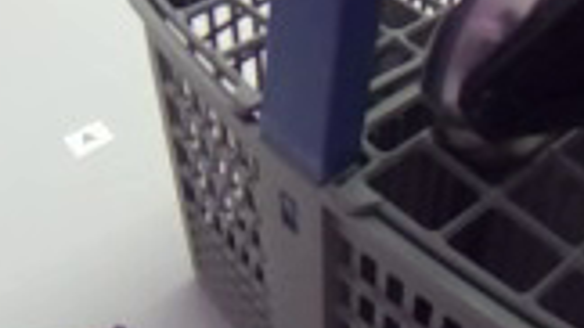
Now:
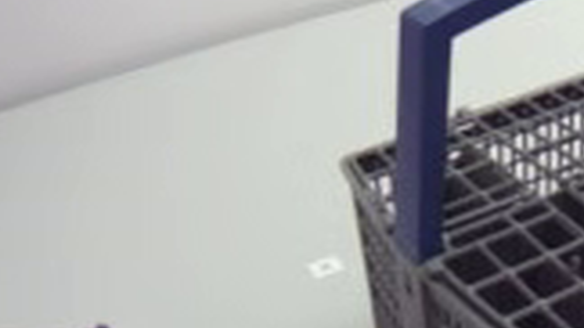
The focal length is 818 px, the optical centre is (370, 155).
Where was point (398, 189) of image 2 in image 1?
[283, 43]
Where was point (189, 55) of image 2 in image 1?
out of view
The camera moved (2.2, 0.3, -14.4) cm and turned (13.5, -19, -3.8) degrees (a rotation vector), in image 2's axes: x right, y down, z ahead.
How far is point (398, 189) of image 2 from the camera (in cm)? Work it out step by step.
Match in image 1: (283, 43)
Lens distortion: small
Corrected for the turn = (283, 43) rotated by (-13.5, 19, 3.8) degrees = (560, 242)
Shift in x = 560 - 398 = 162 px
Pixels from centre = 560 - 370 = 190 px
Depth = (focal length · move right - pixels from centre · move ahead) / shift = (818 · 2.2 - 190 · (-14.4)) / 162 = (1799.6 - (-2736)) / 162 = 4535.6 / 162 = 28.0 cm
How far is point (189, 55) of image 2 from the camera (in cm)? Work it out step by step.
Match in image 1: out of view, so can't triangulate
Depth ≈ 77.6 cm
